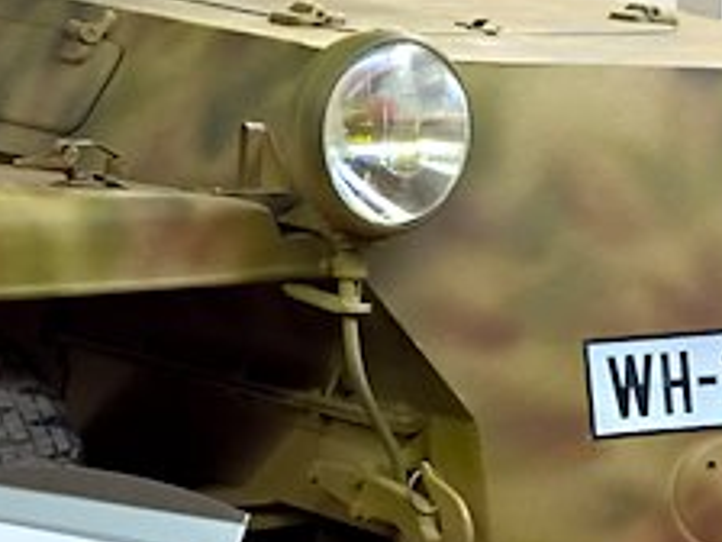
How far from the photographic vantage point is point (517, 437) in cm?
309

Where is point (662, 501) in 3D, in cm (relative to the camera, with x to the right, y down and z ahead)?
(43, 33, 314)

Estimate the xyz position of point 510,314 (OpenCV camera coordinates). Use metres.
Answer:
(0.22, 0.06, 3.13)

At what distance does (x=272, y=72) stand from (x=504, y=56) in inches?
14.3

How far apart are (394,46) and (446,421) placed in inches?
22.3

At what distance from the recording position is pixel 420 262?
3.11 m

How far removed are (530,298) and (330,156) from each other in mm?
418

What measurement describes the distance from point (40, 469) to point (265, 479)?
4.05 feet

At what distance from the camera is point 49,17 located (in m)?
3.90

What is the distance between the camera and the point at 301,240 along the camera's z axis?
312 cm

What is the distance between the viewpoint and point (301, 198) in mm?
3050

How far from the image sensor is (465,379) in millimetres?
3088

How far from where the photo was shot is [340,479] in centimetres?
327

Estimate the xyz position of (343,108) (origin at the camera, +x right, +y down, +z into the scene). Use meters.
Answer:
(-0.02, -0.22, 2.92)

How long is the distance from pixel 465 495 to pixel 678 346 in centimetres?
40

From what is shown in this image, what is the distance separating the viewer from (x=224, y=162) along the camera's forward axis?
3325mm

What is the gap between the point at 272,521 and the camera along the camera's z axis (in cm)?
341

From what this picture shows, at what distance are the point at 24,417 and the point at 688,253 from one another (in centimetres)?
101
